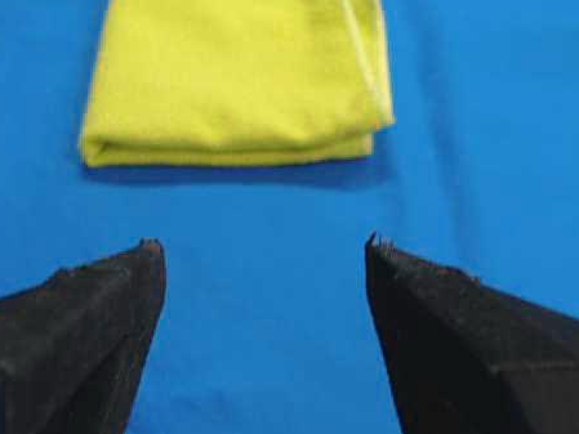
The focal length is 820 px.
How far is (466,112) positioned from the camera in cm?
42.7

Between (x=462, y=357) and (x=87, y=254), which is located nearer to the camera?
(x=462, y=357)

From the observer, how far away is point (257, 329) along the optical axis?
35.1 cm

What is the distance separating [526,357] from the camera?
0.098m

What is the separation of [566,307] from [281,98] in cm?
16.6

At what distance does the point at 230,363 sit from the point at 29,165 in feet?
0.477

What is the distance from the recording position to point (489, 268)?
36.6 cm

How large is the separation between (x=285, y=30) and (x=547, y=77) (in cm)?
14.2

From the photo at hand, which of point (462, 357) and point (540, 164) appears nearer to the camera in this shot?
point (462, 357)

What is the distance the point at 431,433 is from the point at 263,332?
22.2 cm

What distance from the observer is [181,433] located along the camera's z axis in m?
0.321

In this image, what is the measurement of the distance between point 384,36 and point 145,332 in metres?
0.318

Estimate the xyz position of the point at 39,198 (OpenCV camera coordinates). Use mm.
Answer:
(-118, -9, 383)

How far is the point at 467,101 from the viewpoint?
432 mm

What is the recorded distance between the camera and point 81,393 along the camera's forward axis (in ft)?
0.430

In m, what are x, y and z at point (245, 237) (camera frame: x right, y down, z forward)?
(-0.020, 0.010, 0.378)

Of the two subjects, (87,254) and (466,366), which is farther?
(87,254)

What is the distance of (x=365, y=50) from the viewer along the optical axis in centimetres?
42.7

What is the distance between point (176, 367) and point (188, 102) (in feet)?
0.450

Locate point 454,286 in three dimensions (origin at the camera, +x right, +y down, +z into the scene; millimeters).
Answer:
(26, 11, 129)

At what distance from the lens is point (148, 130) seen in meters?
0.389
